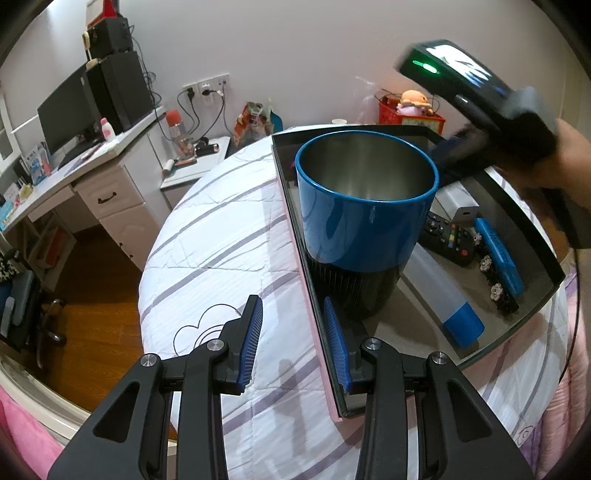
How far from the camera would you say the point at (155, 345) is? About 153 millimeters from the camera.
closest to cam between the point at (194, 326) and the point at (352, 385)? Looks like the point at (352, 385).
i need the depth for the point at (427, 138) 268 millimeters from the camera.
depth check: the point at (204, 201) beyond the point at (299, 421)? Yes.
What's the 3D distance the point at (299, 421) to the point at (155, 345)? roughly 129 millimeters
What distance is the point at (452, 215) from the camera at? Maybe 204 millimeters.
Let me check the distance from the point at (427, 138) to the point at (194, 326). Estimated: 373 millimeters.
